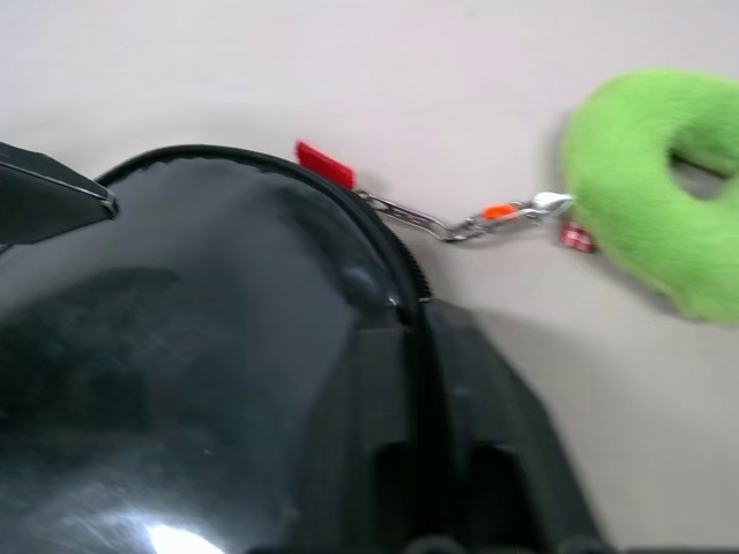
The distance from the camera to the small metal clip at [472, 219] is 13.8 cm.
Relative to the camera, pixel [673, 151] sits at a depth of 12.7 cm.
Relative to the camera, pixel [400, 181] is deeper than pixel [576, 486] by 9.7 cm.
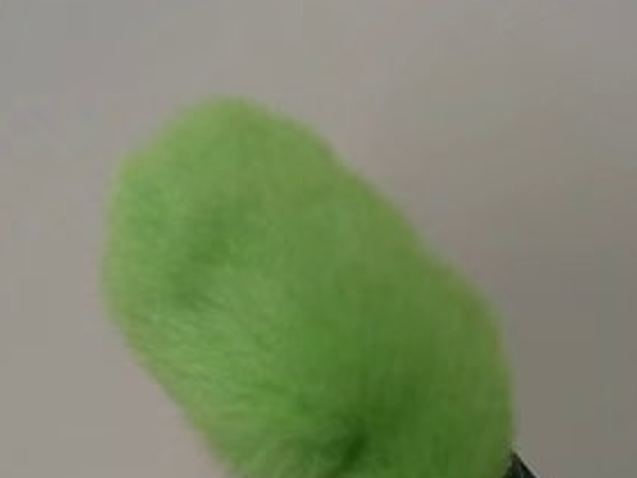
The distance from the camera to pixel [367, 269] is 7.2 cm.
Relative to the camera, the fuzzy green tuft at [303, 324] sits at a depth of 6.7 cm.
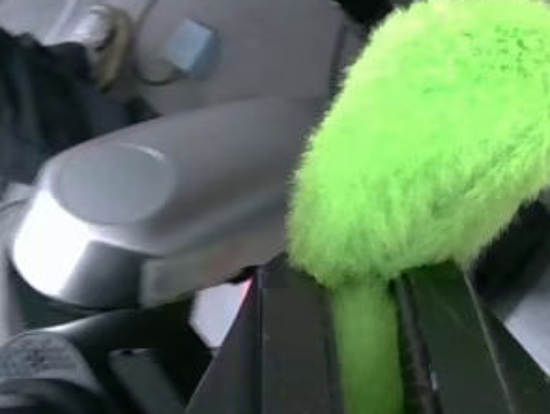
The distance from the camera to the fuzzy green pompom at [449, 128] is 7.5 cm.
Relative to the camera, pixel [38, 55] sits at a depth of 97.2 cm.
